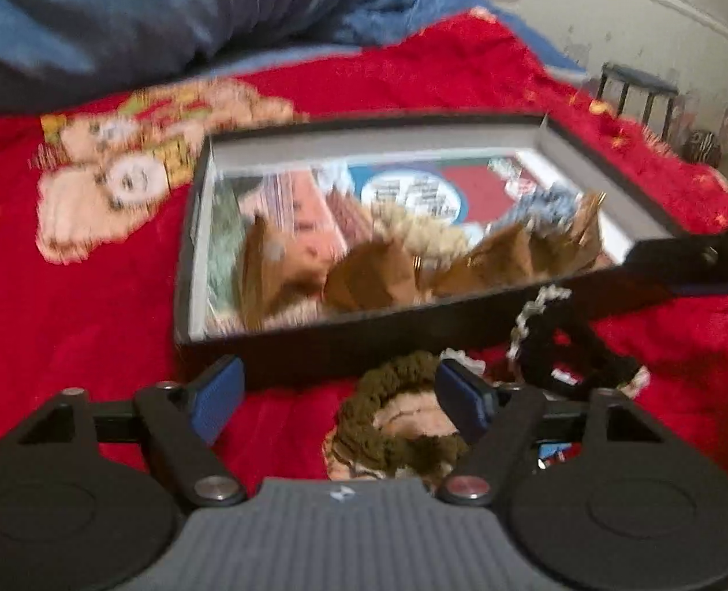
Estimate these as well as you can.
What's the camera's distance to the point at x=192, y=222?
about 23.6 centimetres
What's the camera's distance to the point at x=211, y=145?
about 31.7 centimetres
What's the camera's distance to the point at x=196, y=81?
about 50.8 centimetres
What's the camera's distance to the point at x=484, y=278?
about 21.9 centimetres
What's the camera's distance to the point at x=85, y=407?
about 8.0 centimetres
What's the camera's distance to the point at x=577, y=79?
about 63.9 centimetres
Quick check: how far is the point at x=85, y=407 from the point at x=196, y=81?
about 56.1 centimetres
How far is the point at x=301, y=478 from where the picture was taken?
about 16.8 centimetres
